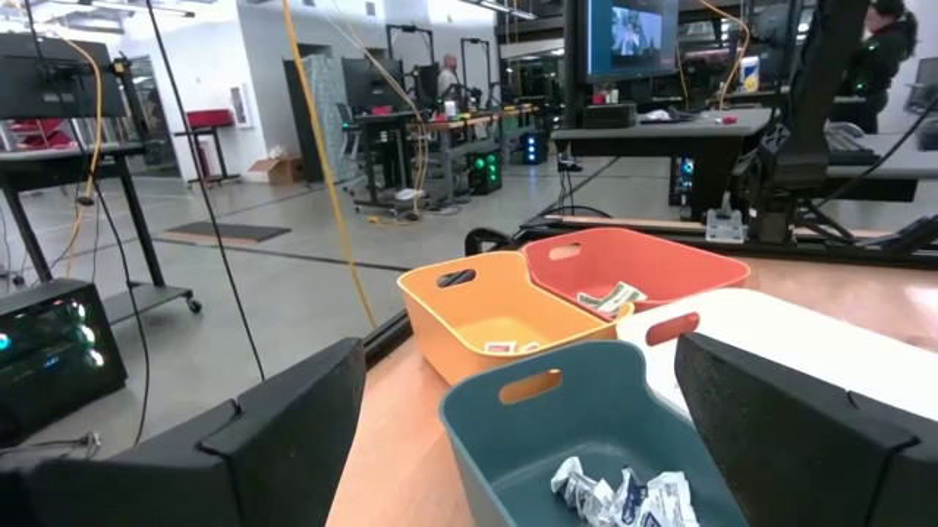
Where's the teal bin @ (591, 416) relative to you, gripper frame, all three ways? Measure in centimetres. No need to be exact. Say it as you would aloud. Right by seven centimetres; down by sixteen centimetres; forward by nineteen centimetres.
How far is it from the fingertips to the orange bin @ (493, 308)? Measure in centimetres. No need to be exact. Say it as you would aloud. Forty-two centimetres.
